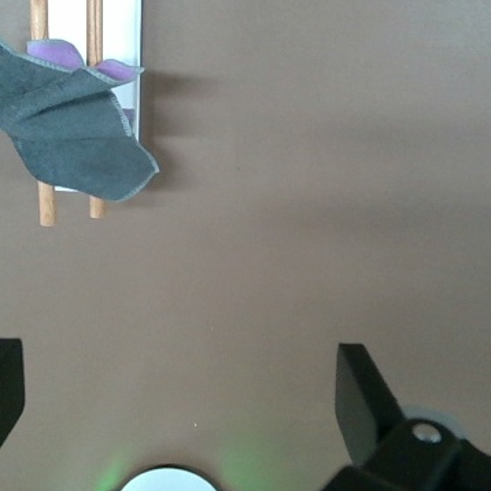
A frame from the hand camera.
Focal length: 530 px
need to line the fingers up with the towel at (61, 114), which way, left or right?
Left.
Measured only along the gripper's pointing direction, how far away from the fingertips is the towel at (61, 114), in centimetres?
About 29.1 cm.
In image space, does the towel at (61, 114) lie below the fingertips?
No.
